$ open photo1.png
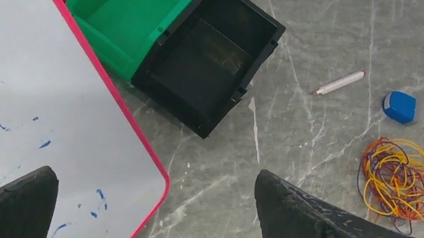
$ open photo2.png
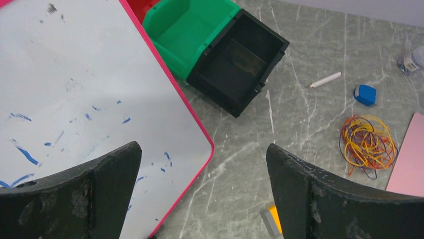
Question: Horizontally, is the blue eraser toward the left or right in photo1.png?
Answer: Right.

